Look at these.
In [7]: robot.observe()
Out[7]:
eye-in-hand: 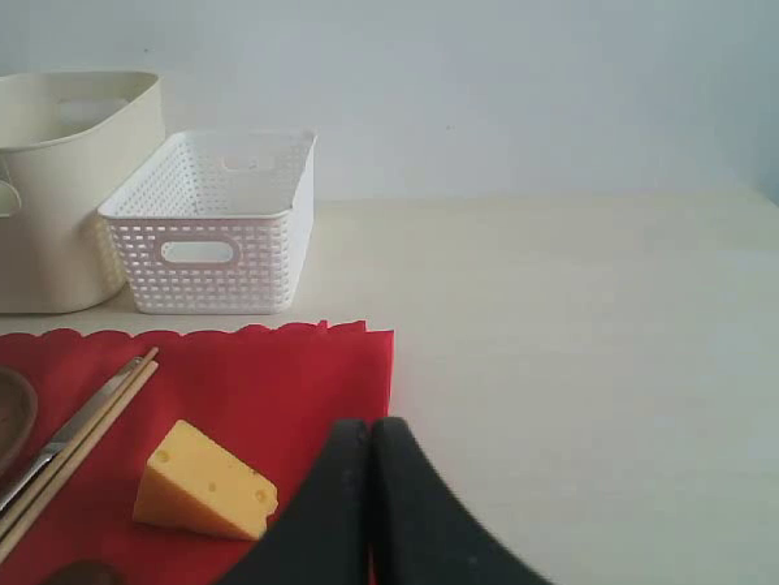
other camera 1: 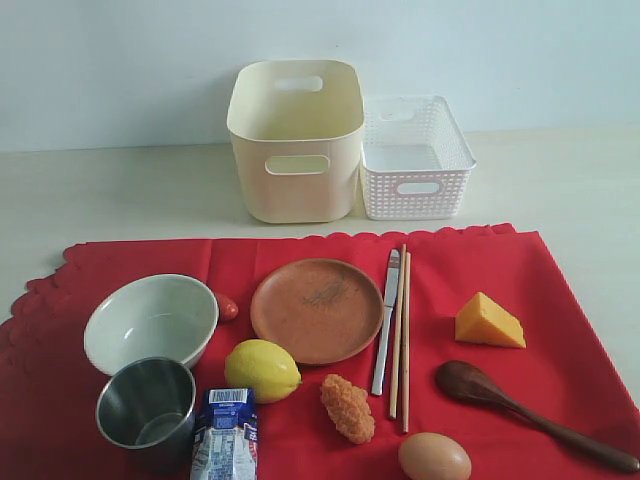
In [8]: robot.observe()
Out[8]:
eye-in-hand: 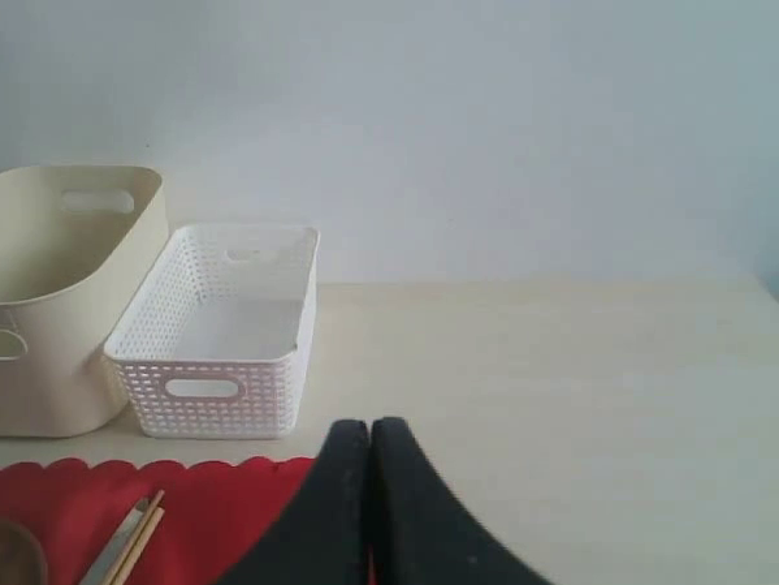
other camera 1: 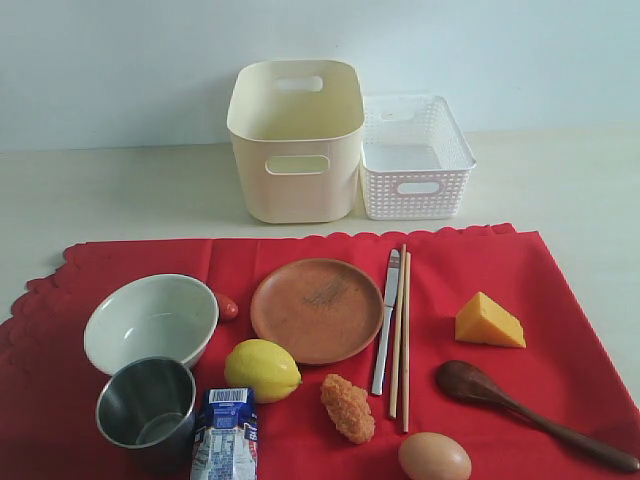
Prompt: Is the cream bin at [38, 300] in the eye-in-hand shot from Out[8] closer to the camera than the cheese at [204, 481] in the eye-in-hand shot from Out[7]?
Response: no

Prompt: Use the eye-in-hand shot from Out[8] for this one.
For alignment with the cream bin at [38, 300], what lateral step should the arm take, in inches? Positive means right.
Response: -8.6

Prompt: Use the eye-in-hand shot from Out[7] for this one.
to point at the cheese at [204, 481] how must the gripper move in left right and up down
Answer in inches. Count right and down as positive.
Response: -3.1, +5.2

